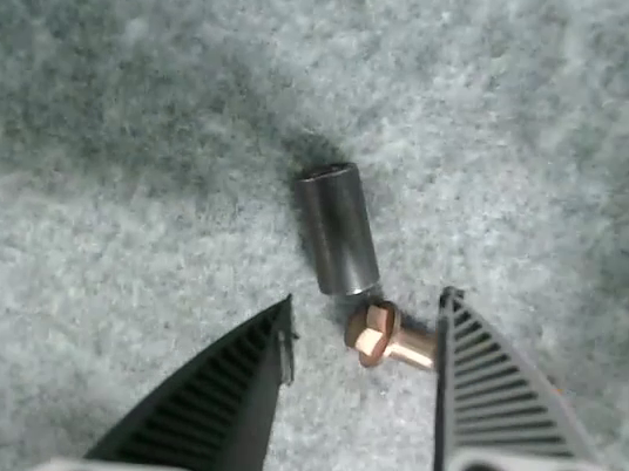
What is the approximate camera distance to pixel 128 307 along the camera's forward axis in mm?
155

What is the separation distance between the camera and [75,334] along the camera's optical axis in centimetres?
15.6

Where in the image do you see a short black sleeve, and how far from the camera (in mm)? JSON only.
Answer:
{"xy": [339, 231], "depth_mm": 137}

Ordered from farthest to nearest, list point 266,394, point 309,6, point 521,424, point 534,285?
point 534,285 → point 309,6 → point 266,394 → point 521,424

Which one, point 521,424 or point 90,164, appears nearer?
point 521,424

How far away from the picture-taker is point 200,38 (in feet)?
0.458

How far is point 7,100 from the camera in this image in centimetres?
14.1

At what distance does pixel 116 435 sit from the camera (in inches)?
3.37

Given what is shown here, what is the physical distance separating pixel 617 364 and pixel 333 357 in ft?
0.293

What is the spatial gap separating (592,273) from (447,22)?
0.085 meters

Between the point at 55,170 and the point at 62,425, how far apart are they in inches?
3.08

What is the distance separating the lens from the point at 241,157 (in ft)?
0.483

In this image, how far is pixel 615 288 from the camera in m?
0.161

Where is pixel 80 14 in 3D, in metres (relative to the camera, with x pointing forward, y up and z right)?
(0.137, 0.057, -0.060)

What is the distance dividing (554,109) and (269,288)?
9.5 centimetres

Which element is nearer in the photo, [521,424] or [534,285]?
[521,424]

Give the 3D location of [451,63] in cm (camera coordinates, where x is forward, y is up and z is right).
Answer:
(14.4, 4.7, 3.7)

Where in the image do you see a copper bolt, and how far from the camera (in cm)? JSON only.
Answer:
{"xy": [384, 340], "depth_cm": 14.8}

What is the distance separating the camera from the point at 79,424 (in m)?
0.162
